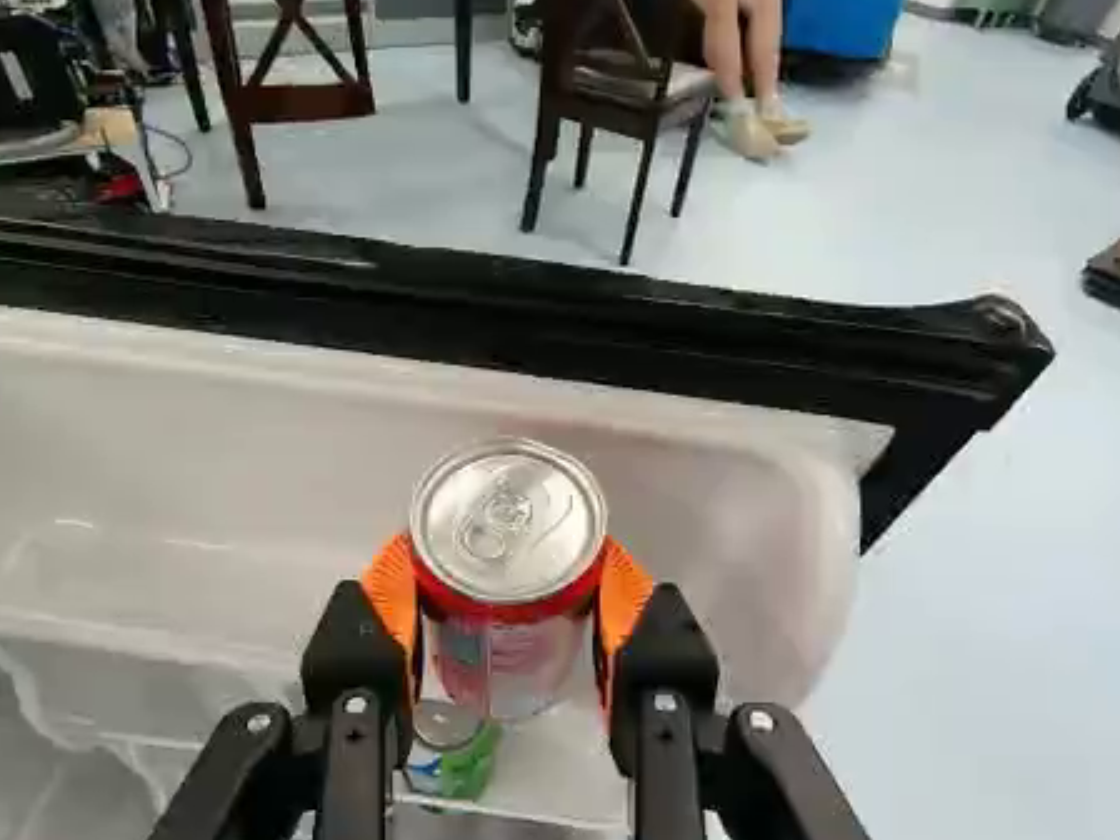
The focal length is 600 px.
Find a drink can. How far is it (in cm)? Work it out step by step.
Location: (506, 511)
Edges: (416, 578), (596, 578)
Size in the image = 596 - 416 = 180 px
True size ~ 4.8 cm
Depth = focal length * true size / size in the image = 600 * 4.8 / 180 = 16.0 cm
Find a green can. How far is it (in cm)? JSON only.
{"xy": [456, 741], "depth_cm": 33.3}
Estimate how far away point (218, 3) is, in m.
1.457
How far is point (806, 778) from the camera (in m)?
0.110
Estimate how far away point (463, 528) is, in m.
0.162
